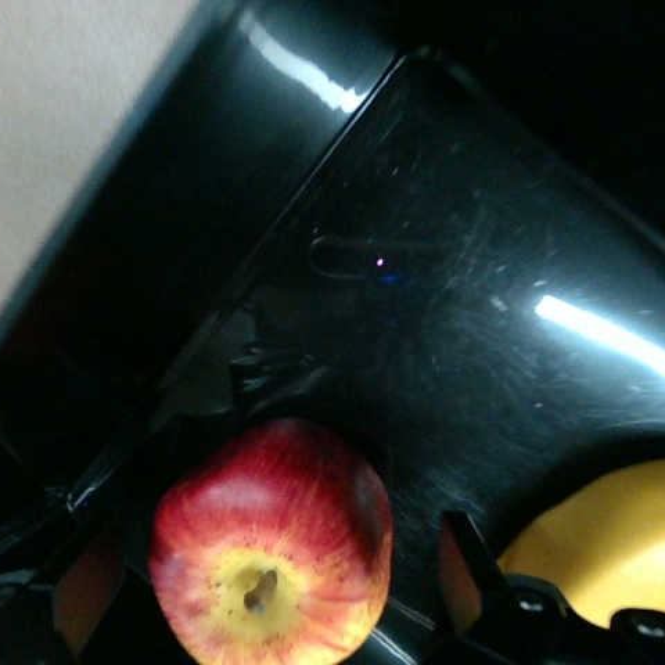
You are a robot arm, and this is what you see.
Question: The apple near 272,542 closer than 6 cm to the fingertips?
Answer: Yes

